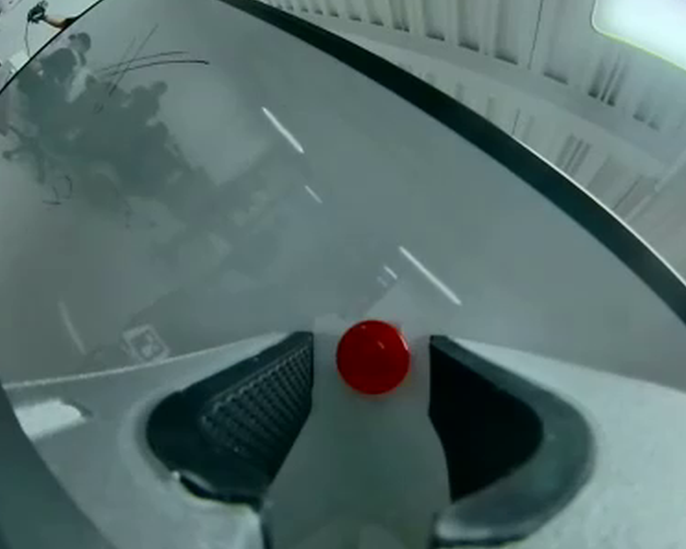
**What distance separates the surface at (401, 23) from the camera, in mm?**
I'd say 1252 mm.

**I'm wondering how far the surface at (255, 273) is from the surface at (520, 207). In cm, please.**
Just about 13.1 cm.

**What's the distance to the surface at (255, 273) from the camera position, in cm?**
Close to 13.5 cm.

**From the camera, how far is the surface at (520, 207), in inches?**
About 4.5 in.

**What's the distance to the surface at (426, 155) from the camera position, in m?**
It's roughly 0.124 m from the lens.

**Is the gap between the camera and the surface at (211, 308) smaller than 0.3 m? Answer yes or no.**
Yes.

